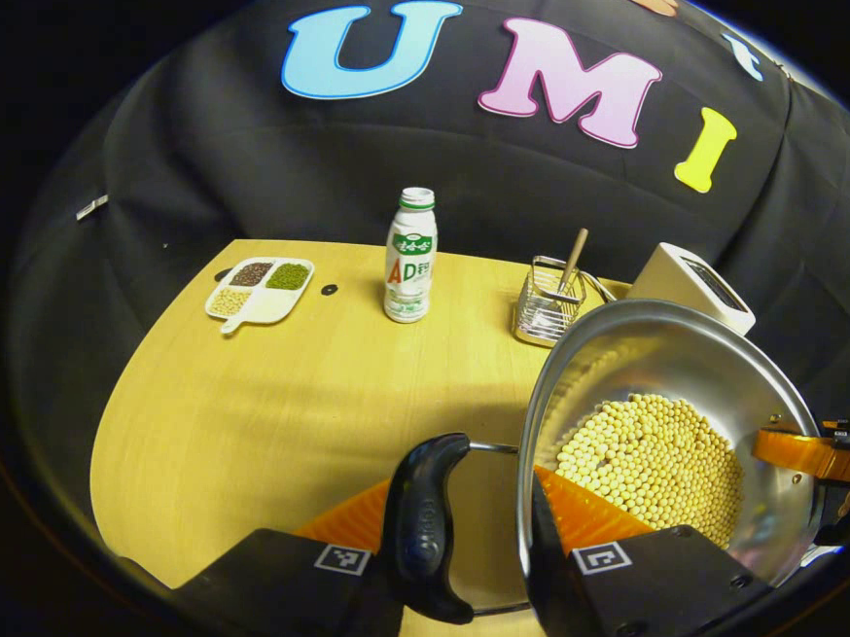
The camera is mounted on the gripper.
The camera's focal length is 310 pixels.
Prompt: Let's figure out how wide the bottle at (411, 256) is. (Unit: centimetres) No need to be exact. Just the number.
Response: 6

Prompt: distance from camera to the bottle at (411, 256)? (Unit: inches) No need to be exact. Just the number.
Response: 14

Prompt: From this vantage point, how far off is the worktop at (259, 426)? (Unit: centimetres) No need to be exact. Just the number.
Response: 27

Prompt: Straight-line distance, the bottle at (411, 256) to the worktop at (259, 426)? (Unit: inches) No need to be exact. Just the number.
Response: 11

